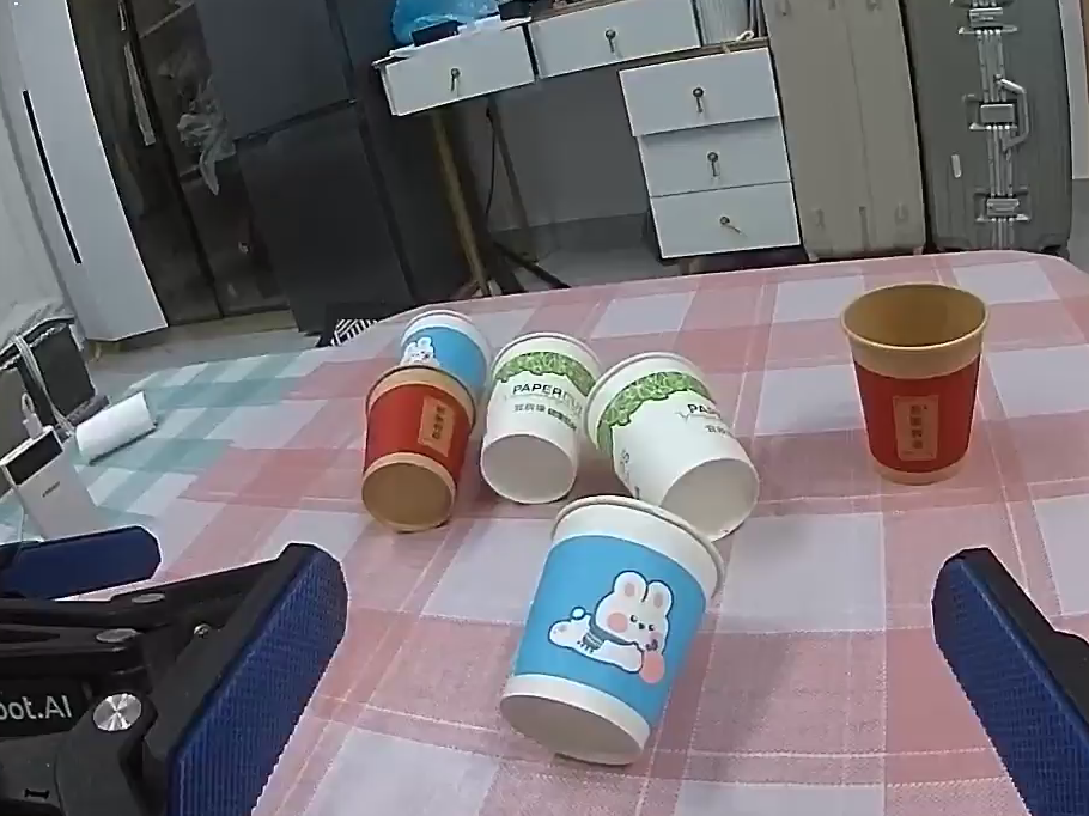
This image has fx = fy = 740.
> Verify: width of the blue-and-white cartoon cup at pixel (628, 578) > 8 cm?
no
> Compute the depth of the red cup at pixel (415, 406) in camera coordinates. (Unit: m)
0.422 m
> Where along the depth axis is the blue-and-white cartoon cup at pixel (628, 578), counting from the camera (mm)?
256 mm
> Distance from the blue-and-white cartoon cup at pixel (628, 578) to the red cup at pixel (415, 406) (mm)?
215 mm
